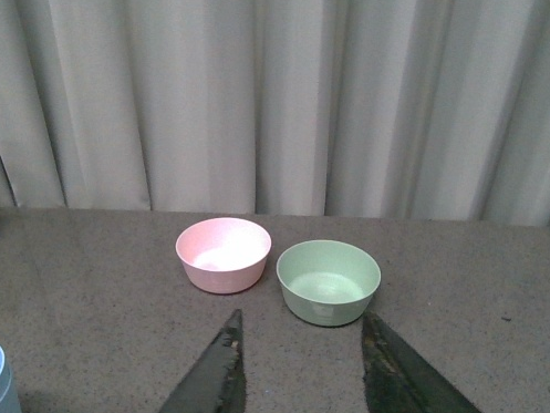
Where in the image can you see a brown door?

Brown door not found

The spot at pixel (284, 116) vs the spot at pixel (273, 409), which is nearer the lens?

spot at pixel (273, 409)

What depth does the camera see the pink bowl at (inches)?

23.8

